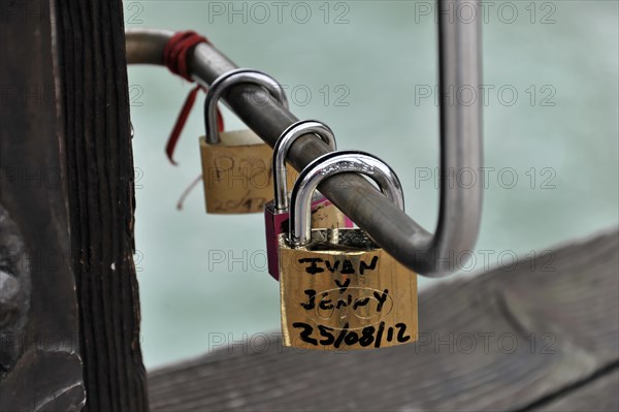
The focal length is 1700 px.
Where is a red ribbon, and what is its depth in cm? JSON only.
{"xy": [182, 69], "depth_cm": 62.9}
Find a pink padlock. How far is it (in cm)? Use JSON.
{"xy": [281, 192], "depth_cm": 55.1}
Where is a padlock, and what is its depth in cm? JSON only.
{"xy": [343, 271], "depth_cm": 51.0}
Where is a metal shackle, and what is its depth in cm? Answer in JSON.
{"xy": [328, 170], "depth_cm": 48.1}
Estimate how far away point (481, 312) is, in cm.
82.3
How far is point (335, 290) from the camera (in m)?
0.514
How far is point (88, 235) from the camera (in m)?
0.522
